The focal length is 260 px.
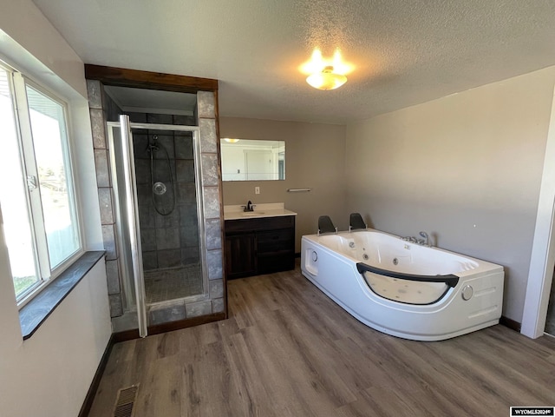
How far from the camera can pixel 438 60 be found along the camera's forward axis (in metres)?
1.84

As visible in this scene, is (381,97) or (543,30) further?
(381,97)

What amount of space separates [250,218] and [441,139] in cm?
243

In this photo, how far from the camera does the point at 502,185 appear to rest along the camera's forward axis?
90.4 inches

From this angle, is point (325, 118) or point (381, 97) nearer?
point (381, 97)

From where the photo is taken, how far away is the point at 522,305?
7.31ft

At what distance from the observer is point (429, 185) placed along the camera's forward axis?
298 cm

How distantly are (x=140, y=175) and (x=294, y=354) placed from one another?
263 cm

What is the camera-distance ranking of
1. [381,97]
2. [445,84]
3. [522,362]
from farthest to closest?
1. [381,97]
2. [445,84]
3. [522,362]

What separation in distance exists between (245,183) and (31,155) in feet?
8.61

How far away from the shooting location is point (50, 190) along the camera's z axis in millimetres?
1606

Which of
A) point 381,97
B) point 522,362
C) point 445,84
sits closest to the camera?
point 522,362

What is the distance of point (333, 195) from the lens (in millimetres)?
4445

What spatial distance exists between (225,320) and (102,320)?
1.04 meters

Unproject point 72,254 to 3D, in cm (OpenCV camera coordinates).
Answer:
(-145, 33, 182)

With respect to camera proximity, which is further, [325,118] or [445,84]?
[325,118]

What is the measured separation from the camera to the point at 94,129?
1.99 meters

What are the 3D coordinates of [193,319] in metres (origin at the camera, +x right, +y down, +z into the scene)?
(-0.80, 1.05, 2.44)

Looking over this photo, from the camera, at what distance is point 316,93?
8.56 feet

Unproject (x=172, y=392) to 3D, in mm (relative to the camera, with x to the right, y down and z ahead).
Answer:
(-702, 1221, 1708)

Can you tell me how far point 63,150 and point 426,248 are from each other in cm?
351

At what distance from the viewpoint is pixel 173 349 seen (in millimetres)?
2125

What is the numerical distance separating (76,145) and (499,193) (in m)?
3.57
